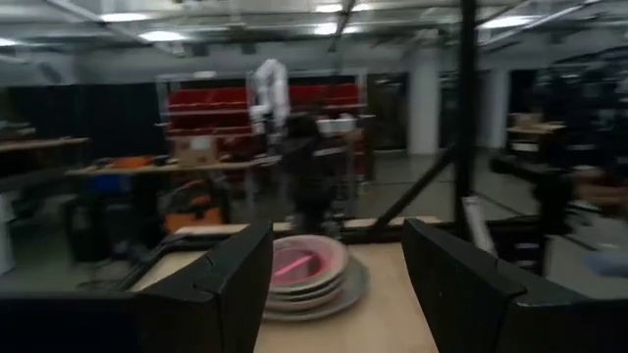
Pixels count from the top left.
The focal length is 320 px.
Tell me the distance from the viewpoint to the spot at <537, 176>.
A. 0.44m B. 0.23m C. 0.82m
Answer: C.
I'd like the distance from the camera to the spot at <245, 35>.
A. 2.52m B. 8.99m C. 4.76m
Answer: C.
In terms of distance to the camera, which is greater: the spot at <377, 203> or the spot at <154, 76>?
A. the spot at <154, 76> B. the spot at <377, 203>
Answer: A.
I'm trying to tell which is farther from the camera, the spot at <208, 219> or the spot at <328, 94>.
A. the spot at <208, 219> B. the spot at <328, 94>
Answer: B.
